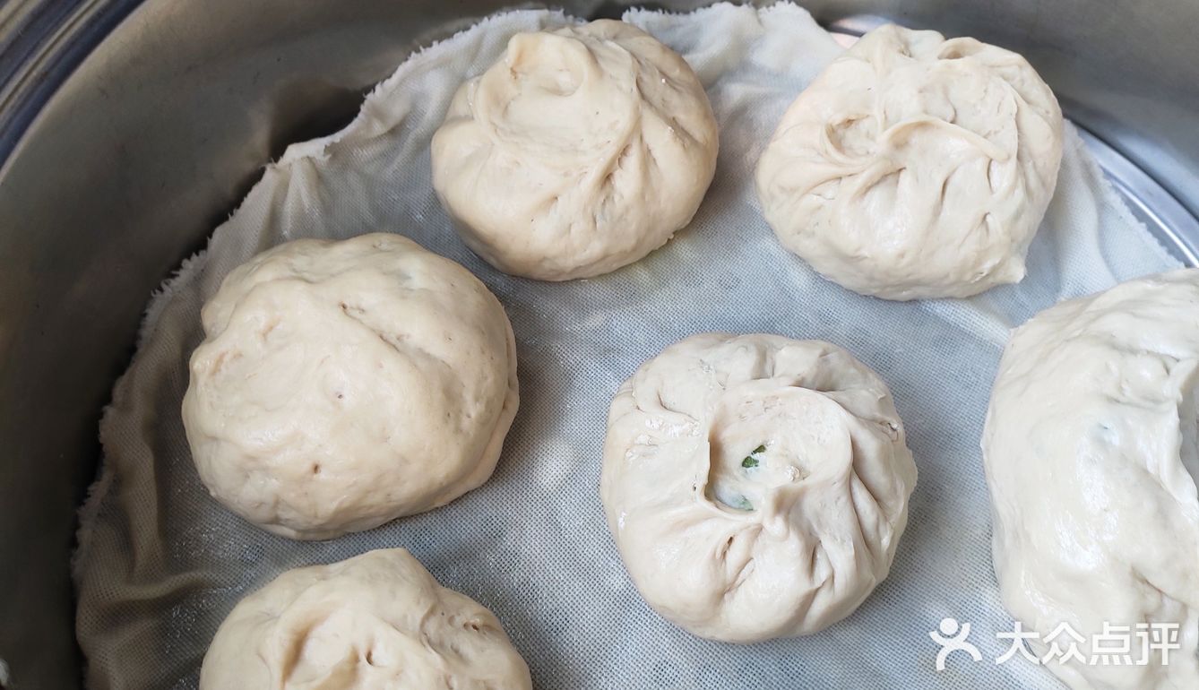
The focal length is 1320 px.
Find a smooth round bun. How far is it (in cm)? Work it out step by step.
Location: (349, 385)
Edge pixels: (188, 434), (512, 337)
Span in the image = sqrt((512 - 188)^2 + (434 - 337)^2) = 338 px
Actual span ≈ 8.4 cm
Distance = focal length * actual span / span in the image = 1320 * 8.4 / 338 = 32.8 cm
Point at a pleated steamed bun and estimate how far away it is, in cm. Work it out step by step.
Location: (755, 485)
Edge pixels: (655, 357), (854, 608)
Span in the image = sqrt((854 - 655)^2 + (608 - 357)^2) = 320 px
Actual span ≈ 7.8 cm
Distance = focal length * actual span / span in the image = 1320 * 7.8 / 320 = 32.2 cm
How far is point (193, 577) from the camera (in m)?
0.342
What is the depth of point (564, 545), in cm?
35.3
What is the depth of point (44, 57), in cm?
32.3
